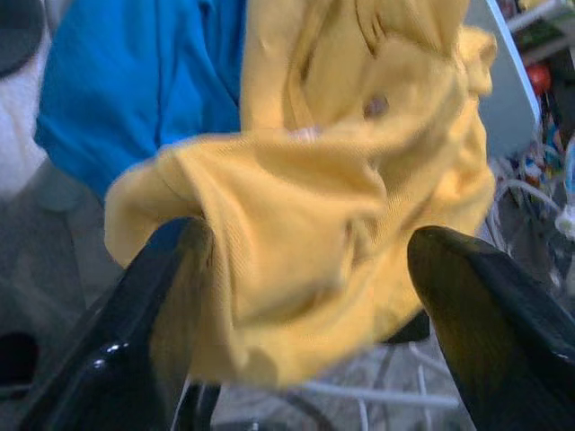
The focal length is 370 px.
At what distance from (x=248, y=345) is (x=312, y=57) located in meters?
0.141

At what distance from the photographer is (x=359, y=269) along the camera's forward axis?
0.168m

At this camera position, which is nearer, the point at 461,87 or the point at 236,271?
the point at 236,271

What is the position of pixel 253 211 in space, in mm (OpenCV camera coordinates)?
(-11, -1, 114)

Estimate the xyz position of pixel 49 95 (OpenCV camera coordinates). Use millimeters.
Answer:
(-120, -60, 182)

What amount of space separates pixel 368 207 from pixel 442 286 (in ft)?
0.189

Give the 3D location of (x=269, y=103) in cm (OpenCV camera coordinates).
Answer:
(-1.1, -5.5, 18.0)

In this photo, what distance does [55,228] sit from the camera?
2.177 feet

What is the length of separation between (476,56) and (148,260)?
0.259 meters

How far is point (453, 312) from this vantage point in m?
0.083

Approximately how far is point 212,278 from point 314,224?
0.041 meters

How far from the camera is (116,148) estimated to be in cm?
17.4

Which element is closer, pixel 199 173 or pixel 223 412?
pixel 199 173

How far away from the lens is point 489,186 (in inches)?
9.35

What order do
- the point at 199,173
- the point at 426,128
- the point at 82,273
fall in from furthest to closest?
the point at 82,273, the point at 426,128, the point at 199,173

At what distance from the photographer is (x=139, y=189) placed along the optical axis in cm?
13.0

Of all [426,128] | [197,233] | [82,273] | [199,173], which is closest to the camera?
[197,233]

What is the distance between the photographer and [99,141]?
0.579 feet

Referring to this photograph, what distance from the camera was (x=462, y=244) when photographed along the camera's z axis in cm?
8.4

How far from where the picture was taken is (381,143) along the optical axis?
14.7 centimetres

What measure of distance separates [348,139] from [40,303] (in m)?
0.699

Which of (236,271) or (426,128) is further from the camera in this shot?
(426,128)

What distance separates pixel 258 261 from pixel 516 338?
0.069 meters
